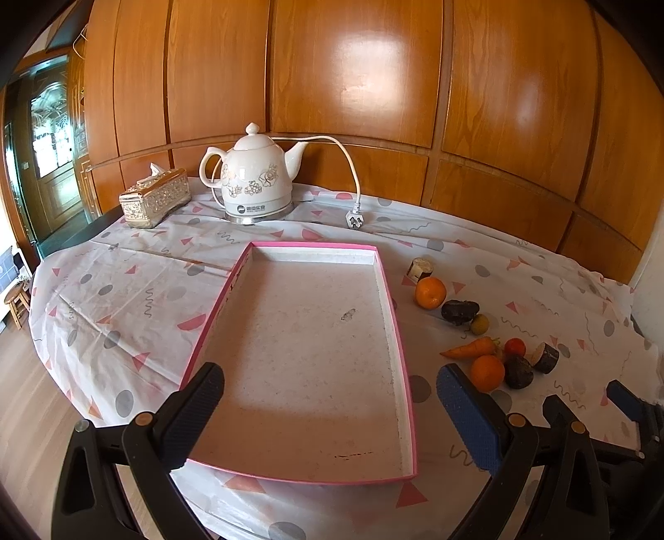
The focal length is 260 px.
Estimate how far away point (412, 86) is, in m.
0.369
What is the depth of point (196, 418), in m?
0.076
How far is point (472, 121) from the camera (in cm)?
37.2
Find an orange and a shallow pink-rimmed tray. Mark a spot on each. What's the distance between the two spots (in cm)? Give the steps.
Orange: at (430, 289), depth ~ 29.8 cm
Shallow pink-rimmed tray: at (301, 330), depth ~ 27.1 cm
Difference across the image ~ 16.1 cm
Depth difference = 29.8 - 27.1 = 2.7 cm
Distance = sqrt(difference across the image**2 + depth difference**2) = sqrt(16.1**2 + 2.7**2) = 16.3 cm
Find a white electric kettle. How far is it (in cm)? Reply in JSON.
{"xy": [257, 179], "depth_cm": 42.9}
